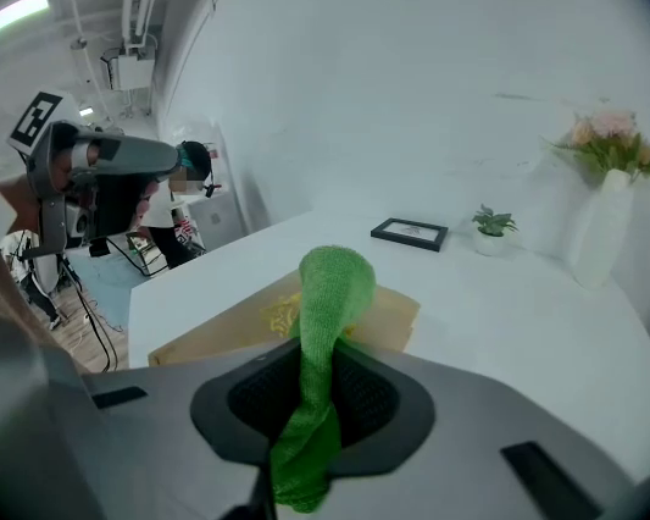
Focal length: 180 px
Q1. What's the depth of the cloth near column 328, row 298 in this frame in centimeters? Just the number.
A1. 9.8

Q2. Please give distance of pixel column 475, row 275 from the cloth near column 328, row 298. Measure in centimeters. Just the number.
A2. 29.1

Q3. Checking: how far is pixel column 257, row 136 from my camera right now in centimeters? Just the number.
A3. 71.0

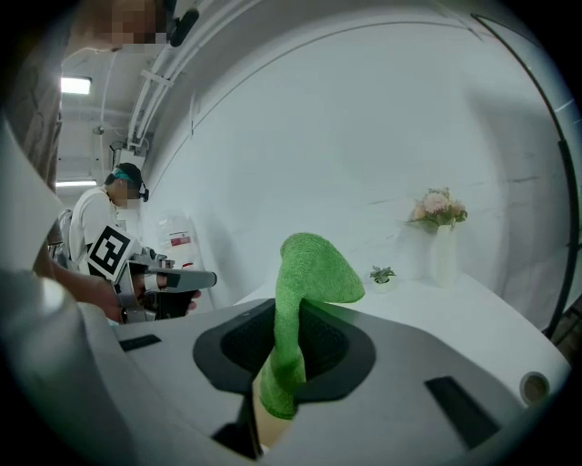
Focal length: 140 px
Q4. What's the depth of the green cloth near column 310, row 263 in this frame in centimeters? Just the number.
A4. 10.3

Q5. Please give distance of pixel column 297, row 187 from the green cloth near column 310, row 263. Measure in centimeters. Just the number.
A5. 53.5

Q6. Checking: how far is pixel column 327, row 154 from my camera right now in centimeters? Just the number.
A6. 51.5

